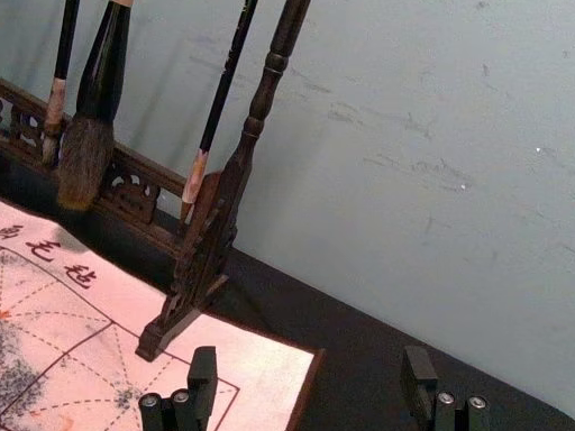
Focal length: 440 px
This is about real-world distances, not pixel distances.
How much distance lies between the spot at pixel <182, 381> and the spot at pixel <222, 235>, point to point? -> 9.9 centimeters.
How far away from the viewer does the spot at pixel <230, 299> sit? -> 37.4 centimeters.
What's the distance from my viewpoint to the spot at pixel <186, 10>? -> 39.5 centimeters.
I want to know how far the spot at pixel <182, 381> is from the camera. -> 28.6 centimeters.
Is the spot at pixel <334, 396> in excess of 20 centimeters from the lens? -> Yes.
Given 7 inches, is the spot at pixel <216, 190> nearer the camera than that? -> No.
